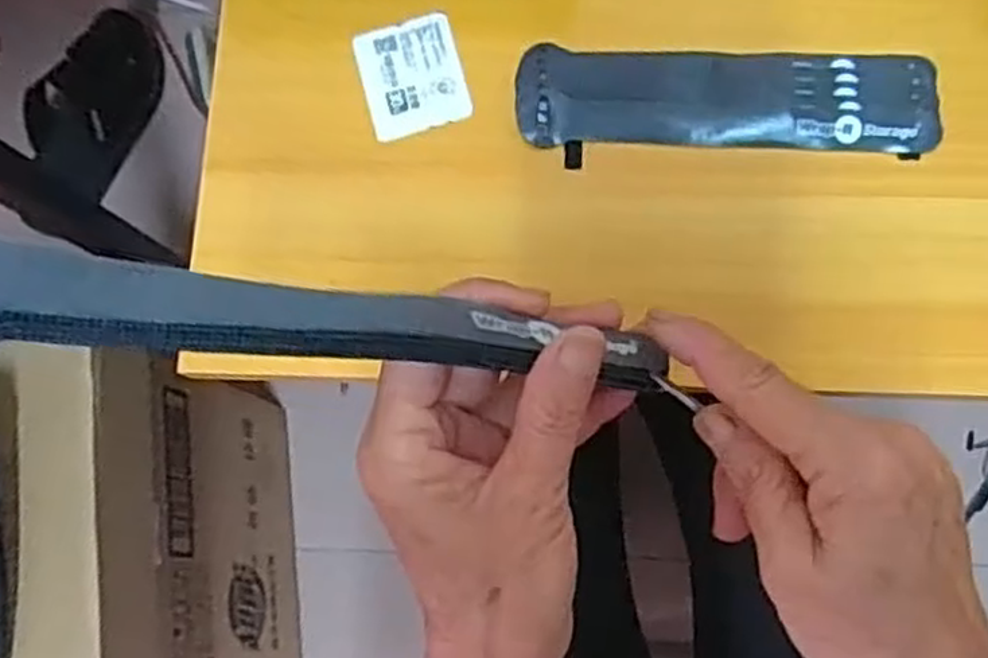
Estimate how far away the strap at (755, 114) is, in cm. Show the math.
Edges: (514, 106), (939, 106)
Actual size ≈ 20.5 cm
Size in pixels = 939 - 514 = 425 px
Focal length ≈ 900 px
Distance from the camera = focal length · actual size / size in pixels = 900 · 20.5 / 425 = 43.4 cm
